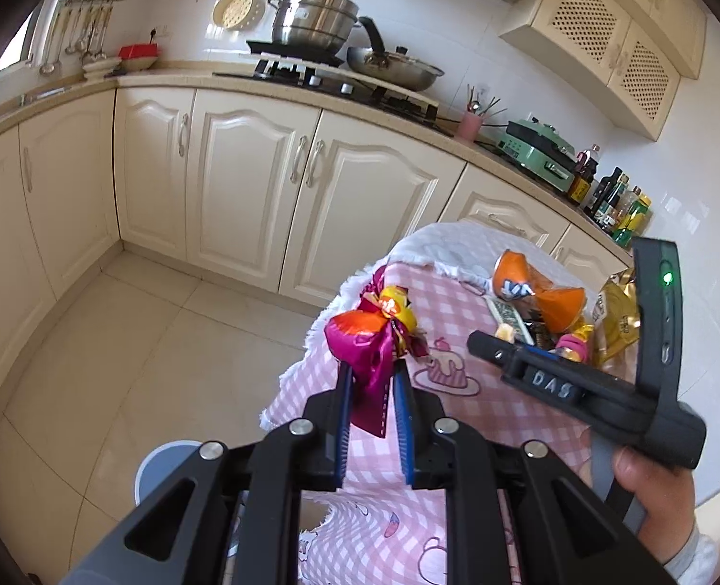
Of point (339,178) and point (509,464), which sits deeper in the scene?
=> point (339,178)
How far from point (583,147) is the tiled floor at (128,339), in inches? Just the number.
=> 83
Please tell me the depth of the tiled floor at (128,339) as seen from the camera. [inches] Just the number.
=> 31
how far away is point (583,147) from the camera in this shot
[inches] Just the number.
=> 40
How far is point (166,264) from where the picture was taken, in inches? Just the number.
=> 42
How far away does point (225,384) sit from the point where this was shot, in inches? Just the number.
=> 32
